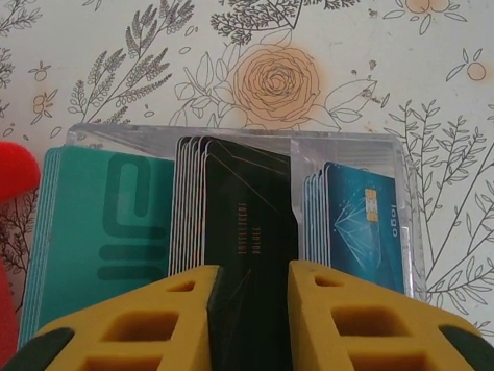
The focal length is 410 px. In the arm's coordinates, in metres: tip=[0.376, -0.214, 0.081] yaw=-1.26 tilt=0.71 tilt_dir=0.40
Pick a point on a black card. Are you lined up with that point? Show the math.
Black card: at (245, 215)
Going straight down, the gripper lands at: (262, 275)
Gap right in the picture: about -0.005 m
Gap up in the picture: about 0.017 m
Picture right, in the arm's axes = (cos(yaw), sin(yaw)) = (cos(-1.26), sin(-1.26)) = (0.306, -0.952)
Picture up, in the arm's axes = (-sin(yaw), cos(yaw)) = (0.952, 0.306)
Move = gap right * picture right + gap up * picture up = -0.005 * (0.306, -0.952) + 0.017 * (0.952, 0.306) = (0.015, 0.010) m
Goal = tip + move = (0.376, -0.214) + (0.015, 0.010) = (0.391, -0.204) m
Distance to move = sqrt(0.015^2 + 0.010^2) = 0.018 m
Lined up (within 0.02 m)? 0.018 < 0.02, so yes
